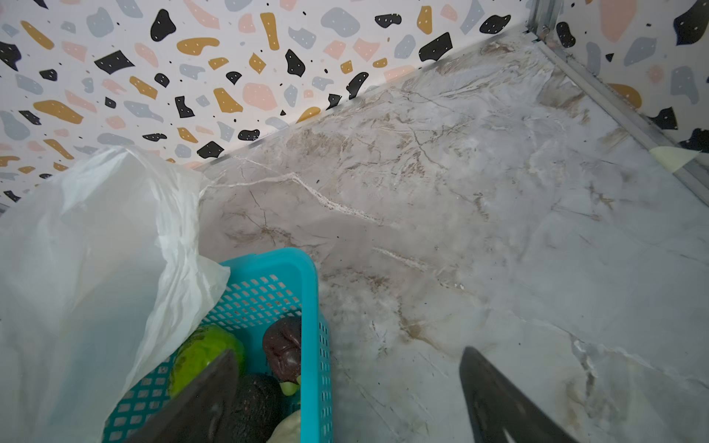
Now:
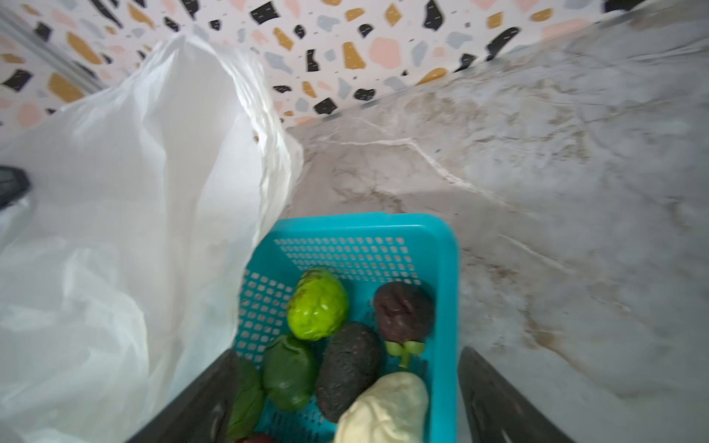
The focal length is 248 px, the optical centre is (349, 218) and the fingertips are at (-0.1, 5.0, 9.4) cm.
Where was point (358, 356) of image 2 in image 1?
[248, 411]
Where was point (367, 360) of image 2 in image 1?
[261, 411]
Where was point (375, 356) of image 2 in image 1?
[270, 403]
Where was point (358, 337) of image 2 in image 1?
[249, 390]
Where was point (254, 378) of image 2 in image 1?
out of view
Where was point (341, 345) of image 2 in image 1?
[232, 405]
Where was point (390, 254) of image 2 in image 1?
[271, 292]
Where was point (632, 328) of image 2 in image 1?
[468, 301]
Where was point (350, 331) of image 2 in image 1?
[241, 386]
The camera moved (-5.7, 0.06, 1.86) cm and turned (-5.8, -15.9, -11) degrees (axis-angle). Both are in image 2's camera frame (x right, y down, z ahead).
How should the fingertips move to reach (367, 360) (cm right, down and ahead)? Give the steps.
In image 1: (261, 411)
Lens distortion: small
Corrected for the turn = (261, 411) rotated by (5.8, 15.9, 11) degrees = (308, 351)
Disparity in x = 308 − 367 = -59 px
Pixels from centre = 308 − 349 = -41 px
Depth = (focal length × move right − pixels from centre × move ahead) / disparity = (248 × (-5.7) − (-41) × 1.86) / (-59) = (-1413.6 − (-76.26)) / (-59) = -1337.34 / (-59) = 22.7 cm
Right of the camera ≈ 1.7 cm
Down from the camera ≈ 12.1 cm
From the fingertips = (right, down, depth) − fingertips = (1.7, 12.1, 22.7) − (-0.1, 5.0, 9.4) = (1.8, 7.1, 13.3) cm
Between the fingers? no
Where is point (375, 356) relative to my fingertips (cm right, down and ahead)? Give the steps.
In image 1: (270, 403)
Lens distortion: small
Corrected for the turn = (270, 403) rotated by (5.8, 15.9, 11) degrees = (316, 347)
Disparity in x = 316 − 375 = -59 px
Pixels from centre = 316 − 349 = -33 px
Depth = (focal length × move right − pixels from centre × move ahead) / disparity = (248 × (-5.7) − (-33) × 1.86) / (-59) = (-1413.6 − (-61.38)) / (-59) = -1352.22 / (-59) = 22.9 cm
Right of the camera ≈ 2.4 cm
Down from the camera ≈ 11.9 cm
From the fingertips = (right, down, depth) − fingertips = (2.4, 11.9, 22.9) − (-0.1, 5.0, 9.4) = (2.5, 6.9, 13.5) cm
Between the fingers? no
